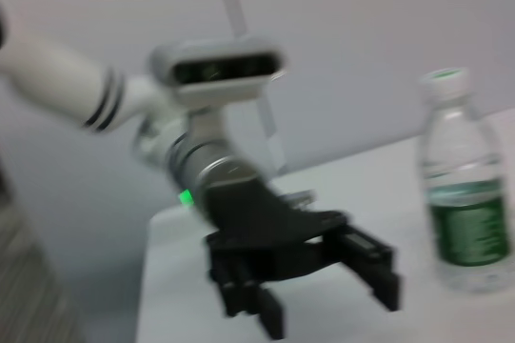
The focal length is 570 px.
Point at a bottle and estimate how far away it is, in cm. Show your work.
Pixel: (463, 183)
Opposite edges: (441, 69), (485, 292)
Apparent size = √((485 − 441)² + (292 − 69)²) = 227 px
True size ≈ 17.8 cm
Depth = focal length × true size / apparent size = 570 × 17.8 / 227 = 44.7 cm
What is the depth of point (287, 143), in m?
0.86
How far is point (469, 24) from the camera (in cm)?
80.0
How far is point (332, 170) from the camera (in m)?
0.82
